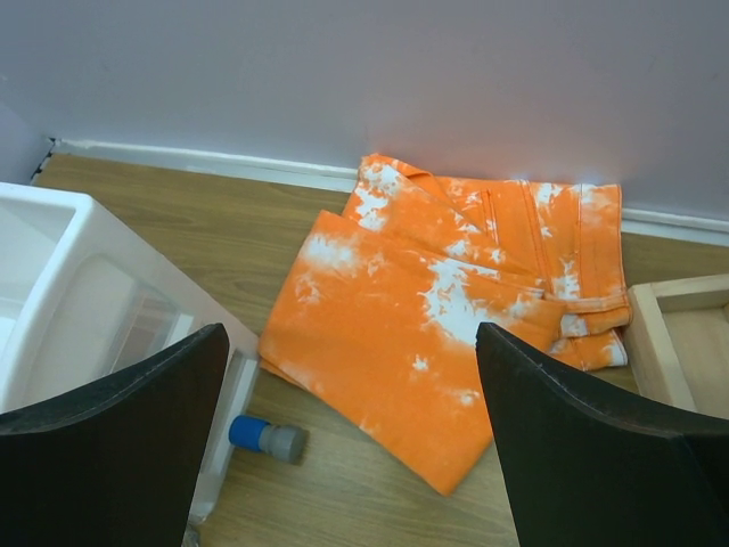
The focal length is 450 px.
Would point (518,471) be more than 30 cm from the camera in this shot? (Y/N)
N.

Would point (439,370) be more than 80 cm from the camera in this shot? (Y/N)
N.

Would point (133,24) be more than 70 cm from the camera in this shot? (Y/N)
N.

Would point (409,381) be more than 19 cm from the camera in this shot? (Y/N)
Y.

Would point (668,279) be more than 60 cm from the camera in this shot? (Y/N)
N.

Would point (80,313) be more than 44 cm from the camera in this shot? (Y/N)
N.

